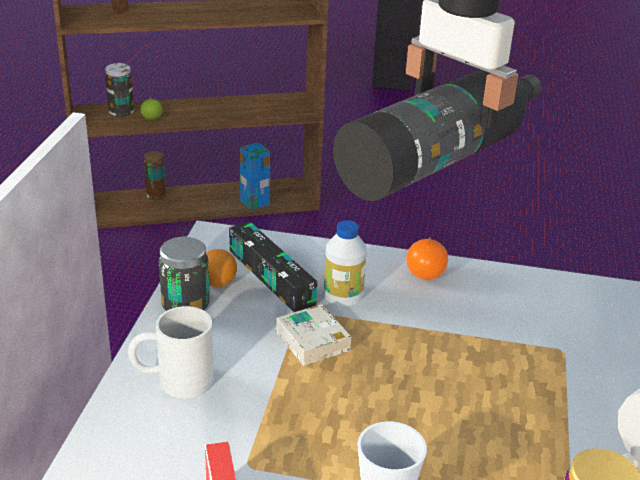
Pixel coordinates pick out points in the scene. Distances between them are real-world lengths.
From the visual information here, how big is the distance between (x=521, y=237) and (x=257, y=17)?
1.04m

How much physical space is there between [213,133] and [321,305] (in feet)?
7.17

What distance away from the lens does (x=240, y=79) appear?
3.84 metres

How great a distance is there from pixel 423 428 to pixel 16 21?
370.5 centimetres

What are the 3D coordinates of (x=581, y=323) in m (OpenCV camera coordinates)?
(0.375, 0.120, 1.348)

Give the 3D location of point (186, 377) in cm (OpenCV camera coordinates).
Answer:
(-16.6, 17.1, 116.8)

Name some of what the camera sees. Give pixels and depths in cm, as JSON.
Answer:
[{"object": "mug", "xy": [180, 356], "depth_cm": 114.9}, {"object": "bottle", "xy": [423, 135], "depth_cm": 99.9}]

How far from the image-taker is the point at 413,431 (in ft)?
3.38

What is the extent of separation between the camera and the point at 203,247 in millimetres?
1302

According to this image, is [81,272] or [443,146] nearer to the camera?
[443,146]

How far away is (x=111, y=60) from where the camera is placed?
3957 mm

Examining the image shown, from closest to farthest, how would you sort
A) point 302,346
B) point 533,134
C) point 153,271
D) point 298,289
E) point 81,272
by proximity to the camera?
point 302,346
point 298,289
point 81,272
point 153,271
point 533,134

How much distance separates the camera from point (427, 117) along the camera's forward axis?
3.320ft

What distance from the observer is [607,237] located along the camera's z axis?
2913 millimetres

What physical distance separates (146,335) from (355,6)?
373.9 centimetres

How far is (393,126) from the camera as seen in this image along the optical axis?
3.229ft

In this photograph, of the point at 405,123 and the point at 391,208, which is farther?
the point at 391,208

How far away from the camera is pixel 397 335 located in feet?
4.29
